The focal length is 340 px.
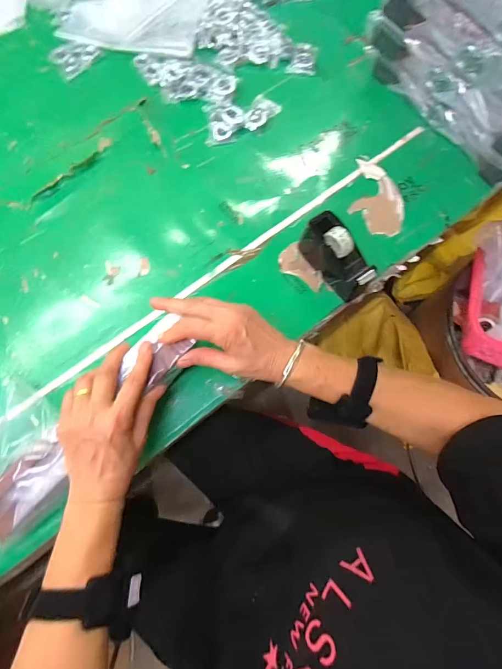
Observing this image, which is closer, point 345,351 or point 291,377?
point 291,377

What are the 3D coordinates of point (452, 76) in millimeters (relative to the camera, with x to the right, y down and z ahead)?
(283, -363, 483)

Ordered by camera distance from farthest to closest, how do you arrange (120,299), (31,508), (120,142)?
(120,142) > (120,299) > (31,508)

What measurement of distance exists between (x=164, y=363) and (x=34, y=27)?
2.281ft

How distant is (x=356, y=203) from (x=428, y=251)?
41.0cm

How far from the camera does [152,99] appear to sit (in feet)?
1.856

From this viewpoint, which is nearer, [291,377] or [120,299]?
[291,377]

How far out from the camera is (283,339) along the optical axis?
39.0 cm

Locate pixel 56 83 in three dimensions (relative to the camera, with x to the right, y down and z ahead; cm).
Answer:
(-33.1, -42.7, 58.3)

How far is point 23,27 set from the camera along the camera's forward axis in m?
0.625

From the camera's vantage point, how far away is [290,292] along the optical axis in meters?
0.493

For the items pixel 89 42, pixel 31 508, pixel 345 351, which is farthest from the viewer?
pixel 345 351

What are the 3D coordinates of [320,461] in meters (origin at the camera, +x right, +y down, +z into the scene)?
(0.098, 0.179, 0.485)

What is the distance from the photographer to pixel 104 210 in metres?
0.519

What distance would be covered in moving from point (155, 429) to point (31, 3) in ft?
2.621

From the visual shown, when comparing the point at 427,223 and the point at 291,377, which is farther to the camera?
the point at 427,223

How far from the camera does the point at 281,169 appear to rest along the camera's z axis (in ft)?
1.783

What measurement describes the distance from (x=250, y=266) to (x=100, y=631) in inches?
16.81

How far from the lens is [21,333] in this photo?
0.469 metres

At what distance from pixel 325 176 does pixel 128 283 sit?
1.113 ft

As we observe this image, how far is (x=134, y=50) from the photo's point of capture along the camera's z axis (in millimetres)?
601

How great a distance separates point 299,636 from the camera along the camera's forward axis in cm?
21.9

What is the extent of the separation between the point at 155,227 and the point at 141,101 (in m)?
0.226
